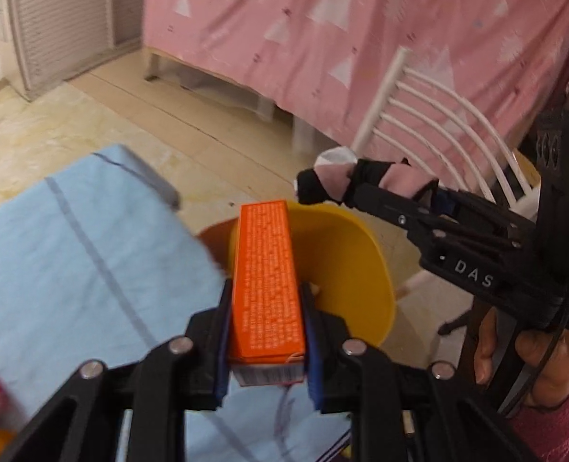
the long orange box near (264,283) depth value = 0.105 metres.
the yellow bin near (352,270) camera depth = 0.457 metres.
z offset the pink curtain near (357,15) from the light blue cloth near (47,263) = 0.749 metres.
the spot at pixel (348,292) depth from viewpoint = 0.468 metres.
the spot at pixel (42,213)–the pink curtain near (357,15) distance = 1.230 metres.
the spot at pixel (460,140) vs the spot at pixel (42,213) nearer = The spot at pixel (42,213).
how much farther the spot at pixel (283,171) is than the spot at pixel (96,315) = 1.199 metres.
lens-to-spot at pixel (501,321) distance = 0.146 metres.
